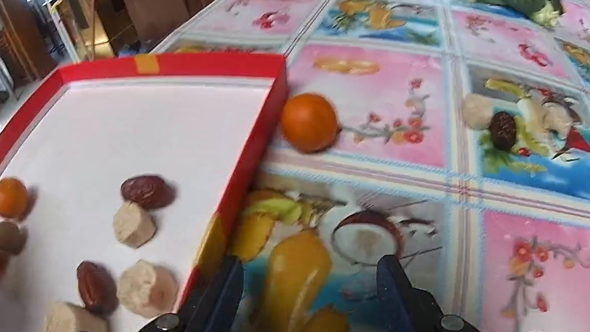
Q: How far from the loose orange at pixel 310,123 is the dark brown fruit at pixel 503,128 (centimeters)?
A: 11.8 centimeters
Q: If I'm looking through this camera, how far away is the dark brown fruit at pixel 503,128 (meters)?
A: 0.162 meters
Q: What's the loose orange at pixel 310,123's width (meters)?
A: 0.032 meters
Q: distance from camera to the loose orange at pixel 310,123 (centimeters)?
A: 16.0 centimeters
